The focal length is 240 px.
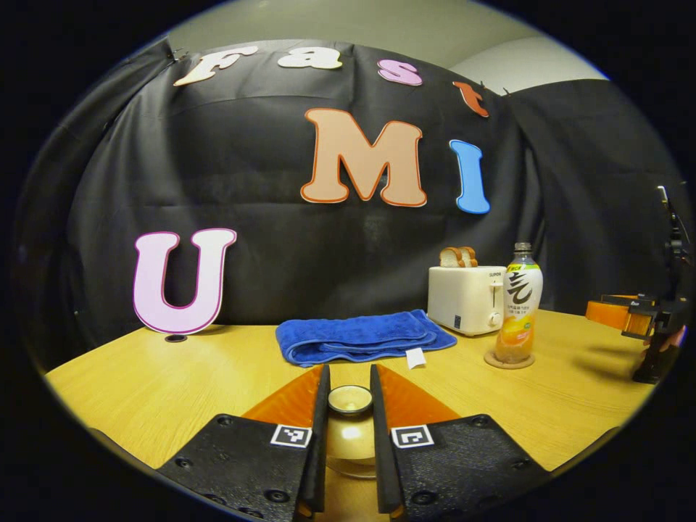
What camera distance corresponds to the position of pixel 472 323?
1.367 ft

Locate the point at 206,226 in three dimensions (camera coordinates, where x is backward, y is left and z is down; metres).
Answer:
(-0.511, 0.361, -0.102)

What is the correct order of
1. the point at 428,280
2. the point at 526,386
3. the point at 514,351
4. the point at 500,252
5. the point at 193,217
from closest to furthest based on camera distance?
the point at 526,386
the point at 514,351
the point at 193,217
the point at 428,280
the point at 500,252

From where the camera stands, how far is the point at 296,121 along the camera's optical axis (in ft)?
1.67

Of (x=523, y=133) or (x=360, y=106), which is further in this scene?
(x=523, y=133)

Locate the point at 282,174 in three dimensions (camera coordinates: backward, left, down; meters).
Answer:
(-0.526, 0.163, -0.245)

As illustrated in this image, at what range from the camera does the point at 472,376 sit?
0.25 m

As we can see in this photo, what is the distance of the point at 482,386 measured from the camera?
22.3 centimetres

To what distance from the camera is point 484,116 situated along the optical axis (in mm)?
691

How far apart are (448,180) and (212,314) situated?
770 millimetres

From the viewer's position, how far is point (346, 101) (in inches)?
20.98

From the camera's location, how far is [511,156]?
693 mm

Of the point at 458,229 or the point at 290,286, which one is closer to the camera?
the point at 290,286

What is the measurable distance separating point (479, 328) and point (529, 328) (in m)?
0.16

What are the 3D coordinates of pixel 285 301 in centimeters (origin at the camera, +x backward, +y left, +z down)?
(-57.3, 16.1, 11.9)

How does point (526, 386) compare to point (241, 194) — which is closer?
point (526, 386)

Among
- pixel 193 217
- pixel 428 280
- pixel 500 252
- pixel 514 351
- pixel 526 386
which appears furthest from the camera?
pixel 500 252

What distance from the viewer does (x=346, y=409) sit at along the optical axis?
104mm

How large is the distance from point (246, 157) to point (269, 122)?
13.2cm

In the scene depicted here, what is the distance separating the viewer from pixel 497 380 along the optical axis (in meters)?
0.23

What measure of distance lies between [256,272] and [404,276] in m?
0.40

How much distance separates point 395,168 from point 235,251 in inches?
19.07

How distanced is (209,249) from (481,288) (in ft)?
2.06
